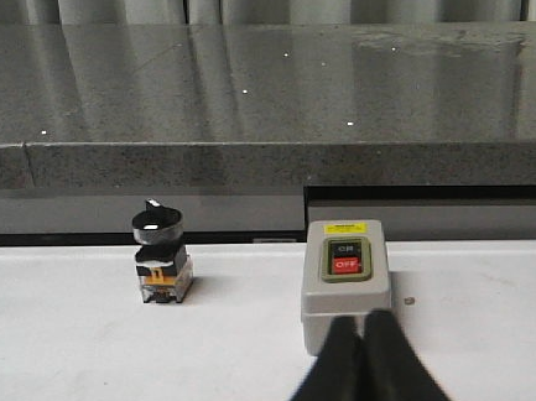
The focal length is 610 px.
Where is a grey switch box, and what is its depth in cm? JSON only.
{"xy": [345, 266], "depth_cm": 40.5}
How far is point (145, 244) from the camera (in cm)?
43.7
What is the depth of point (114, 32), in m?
0.987
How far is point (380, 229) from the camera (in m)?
0.453
